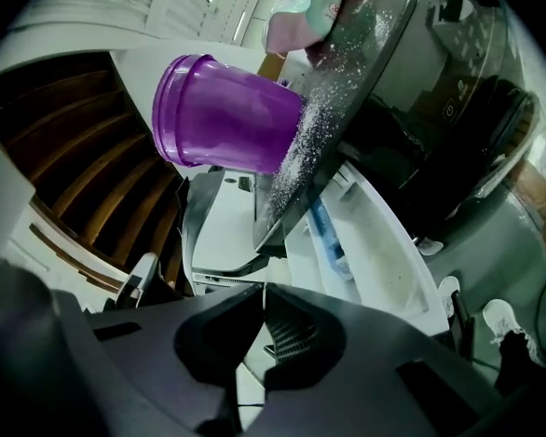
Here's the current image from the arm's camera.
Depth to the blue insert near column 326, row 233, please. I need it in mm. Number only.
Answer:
166
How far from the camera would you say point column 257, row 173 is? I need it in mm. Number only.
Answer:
338
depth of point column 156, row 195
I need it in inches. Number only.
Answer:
44.7
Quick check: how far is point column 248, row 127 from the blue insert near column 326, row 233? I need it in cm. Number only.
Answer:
15.4
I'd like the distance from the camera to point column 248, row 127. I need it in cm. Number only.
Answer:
13.9
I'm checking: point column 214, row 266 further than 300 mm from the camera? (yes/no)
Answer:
yes
